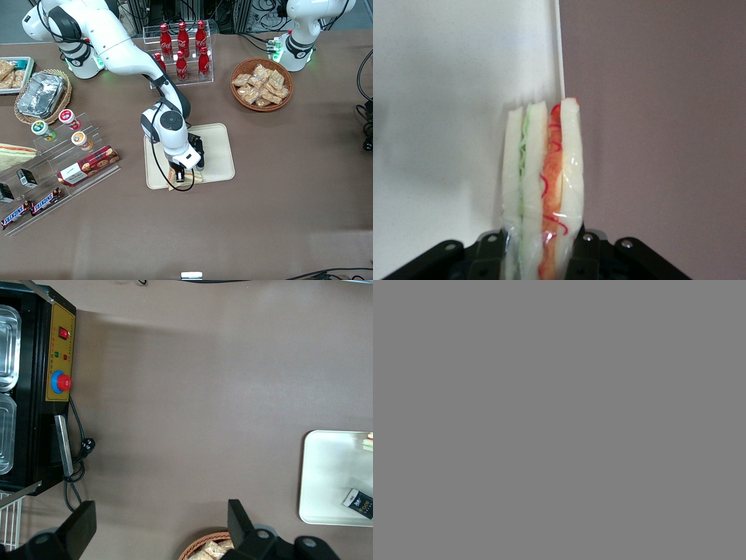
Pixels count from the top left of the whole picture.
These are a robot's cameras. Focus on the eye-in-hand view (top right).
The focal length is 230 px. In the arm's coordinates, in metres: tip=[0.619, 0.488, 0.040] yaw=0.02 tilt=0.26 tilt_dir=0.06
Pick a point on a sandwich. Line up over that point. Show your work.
Sandwich: at (543, 192)
Where the gripper would land: (547, 217)
Error right in the image ≈ -0.008 m
Error up in the image ≈ 0.031 m
Image right, in the arm's axes = (cos(yaw), sin(yaw)) = (cos(0.02), sin(0.02)) = (1.000, 0.020)
Image up, in the arm's axes = (-sin(yaw), cos(yaw)) = (-0.020, 1.000)
Move = error right × image right + error up × image up = -0.008 × (1.000, 0.020) + 0.031 × (-0.020, 1.000) = (-0.009, 0.031) m
Goal = tip + move = (0.619, 0.488) + (-0.009, 0.031) = (0.610, 0.519) m
Distance to move = √((-0.009)² + 0.031²) = 0.032 m
Already lined up (within 0.02 m)? 0.032 ≥ 0.02, so no
